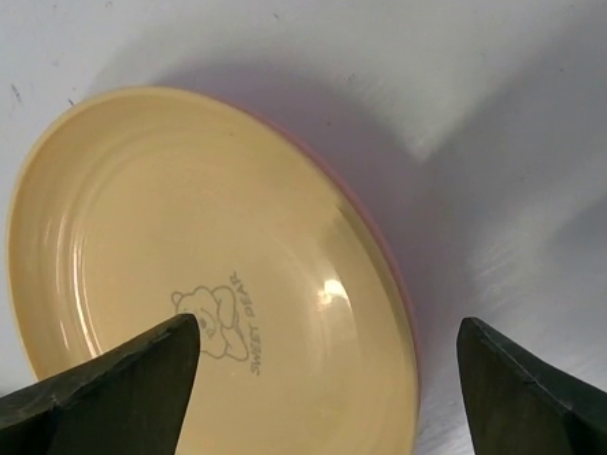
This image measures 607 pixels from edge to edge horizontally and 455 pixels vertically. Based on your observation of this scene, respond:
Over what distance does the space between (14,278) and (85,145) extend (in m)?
0.076

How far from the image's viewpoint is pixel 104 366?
105mm

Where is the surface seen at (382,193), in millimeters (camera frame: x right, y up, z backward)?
(30, 12, -200)

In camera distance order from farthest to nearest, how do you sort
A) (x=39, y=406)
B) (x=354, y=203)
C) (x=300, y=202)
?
1. (x=300, y=202)
2. (x=354, y=203)
3. (x=39, y=406)

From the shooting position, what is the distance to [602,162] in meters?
0.166

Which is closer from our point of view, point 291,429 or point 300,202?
point 300,202

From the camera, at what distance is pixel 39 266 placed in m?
0.262

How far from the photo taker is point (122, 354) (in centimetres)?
11.3

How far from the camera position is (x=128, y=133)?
226 mm

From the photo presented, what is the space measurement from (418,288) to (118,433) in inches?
5.05

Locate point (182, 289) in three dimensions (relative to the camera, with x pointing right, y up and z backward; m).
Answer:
(-0.054, -0.028, -0.246)

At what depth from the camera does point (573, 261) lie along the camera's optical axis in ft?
0.575

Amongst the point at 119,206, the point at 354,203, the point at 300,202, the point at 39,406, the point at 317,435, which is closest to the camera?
the point at 39,406

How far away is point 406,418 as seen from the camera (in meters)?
0.185

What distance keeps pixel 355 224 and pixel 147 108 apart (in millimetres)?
94

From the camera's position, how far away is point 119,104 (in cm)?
21.1

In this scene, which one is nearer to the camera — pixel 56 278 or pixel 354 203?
pixel 354 203

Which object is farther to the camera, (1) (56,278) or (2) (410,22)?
(1) (56,278)

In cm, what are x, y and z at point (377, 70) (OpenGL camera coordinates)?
(2.6, 5.5, -19.2)

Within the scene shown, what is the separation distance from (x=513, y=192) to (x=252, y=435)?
15.7 centimetres

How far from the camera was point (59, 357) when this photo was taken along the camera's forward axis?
0.272 m

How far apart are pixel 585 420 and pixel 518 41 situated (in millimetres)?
133

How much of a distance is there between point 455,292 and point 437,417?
0.177 feet
